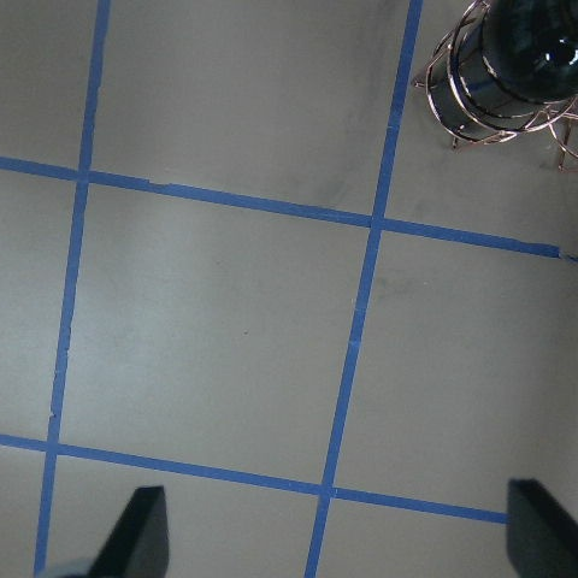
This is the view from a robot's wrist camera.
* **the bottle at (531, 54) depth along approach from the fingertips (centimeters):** 14
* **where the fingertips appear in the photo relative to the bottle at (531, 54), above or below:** below
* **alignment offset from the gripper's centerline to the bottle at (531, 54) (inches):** 4 to the right, 7 up
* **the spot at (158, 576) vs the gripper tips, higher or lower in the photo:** lower
